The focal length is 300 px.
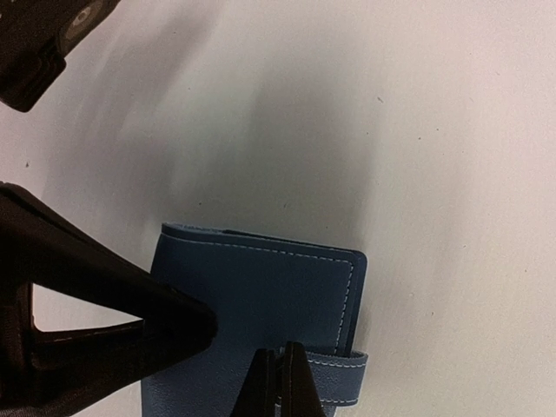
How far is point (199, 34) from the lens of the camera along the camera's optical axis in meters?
0.138

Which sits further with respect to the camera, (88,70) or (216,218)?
(88,70)

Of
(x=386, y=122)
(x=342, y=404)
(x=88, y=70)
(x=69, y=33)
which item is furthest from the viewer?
(x=88, y=70)

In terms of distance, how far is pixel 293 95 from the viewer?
12.8 cm

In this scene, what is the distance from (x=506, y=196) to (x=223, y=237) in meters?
0.129

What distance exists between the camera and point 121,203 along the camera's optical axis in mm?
129

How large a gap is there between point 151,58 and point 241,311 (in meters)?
0.135

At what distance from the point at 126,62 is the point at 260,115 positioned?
8.8 centimetres

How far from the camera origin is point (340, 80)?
4.99 inches

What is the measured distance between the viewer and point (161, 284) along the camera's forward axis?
0.284 feet

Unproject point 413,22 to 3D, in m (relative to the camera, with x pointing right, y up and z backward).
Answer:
(0.077, 0.102, -0.128)

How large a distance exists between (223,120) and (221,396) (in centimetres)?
11.5

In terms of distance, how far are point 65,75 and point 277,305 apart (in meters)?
0.185

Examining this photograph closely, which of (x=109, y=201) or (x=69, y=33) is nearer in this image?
(x=69, y=33)

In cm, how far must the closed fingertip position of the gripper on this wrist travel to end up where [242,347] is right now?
1.1

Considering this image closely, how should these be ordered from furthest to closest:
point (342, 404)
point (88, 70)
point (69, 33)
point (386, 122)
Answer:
point (88, 70) → point (386, 122) → point (342, 404) → point (69, 33)

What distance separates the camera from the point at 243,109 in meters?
0.129

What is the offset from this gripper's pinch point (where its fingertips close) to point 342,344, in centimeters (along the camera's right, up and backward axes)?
(2.6, 0.3, -0.5)

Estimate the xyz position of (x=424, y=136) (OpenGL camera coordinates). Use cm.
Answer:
(6.8, 3.2, -12.0)

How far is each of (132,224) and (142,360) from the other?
6.8 cm

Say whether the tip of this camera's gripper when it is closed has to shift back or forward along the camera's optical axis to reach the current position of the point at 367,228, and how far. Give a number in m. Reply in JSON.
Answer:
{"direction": "forward", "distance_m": 0.024}

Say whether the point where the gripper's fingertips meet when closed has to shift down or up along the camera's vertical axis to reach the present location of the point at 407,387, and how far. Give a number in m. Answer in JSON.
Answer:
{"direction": "down", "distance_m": 0.026}

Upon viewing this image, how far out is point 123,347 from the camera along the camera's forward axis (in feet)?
0.251

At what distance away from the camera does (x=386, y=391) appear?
107 mm

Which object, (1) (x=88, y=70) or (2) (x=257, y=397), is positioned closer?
(2) (x=257, y=397)

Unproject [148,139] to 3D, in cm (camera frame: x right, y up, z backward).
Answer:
(-5.9, 3.3, -13.2)

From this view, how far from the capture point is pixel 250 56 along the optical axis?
0.133 metres
